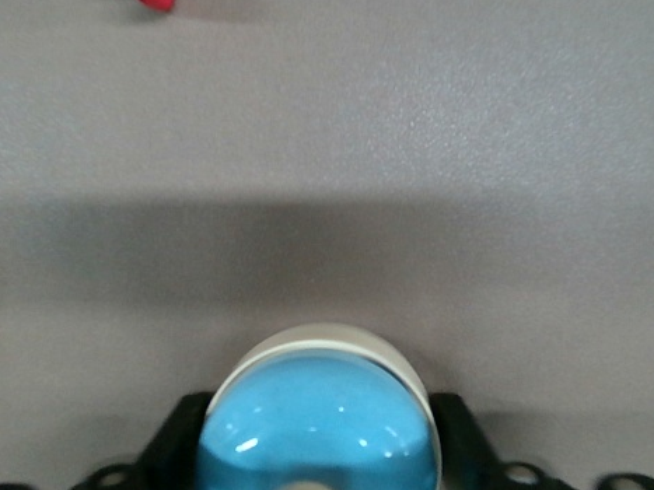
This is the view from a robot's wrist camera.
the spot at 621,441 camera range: 143 mm
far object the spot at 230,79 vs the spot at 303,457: the spot at 230,79
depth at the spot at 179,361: 152 mm
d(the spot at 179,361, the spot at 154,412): 16 mm
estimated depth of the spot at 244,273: 149 mm
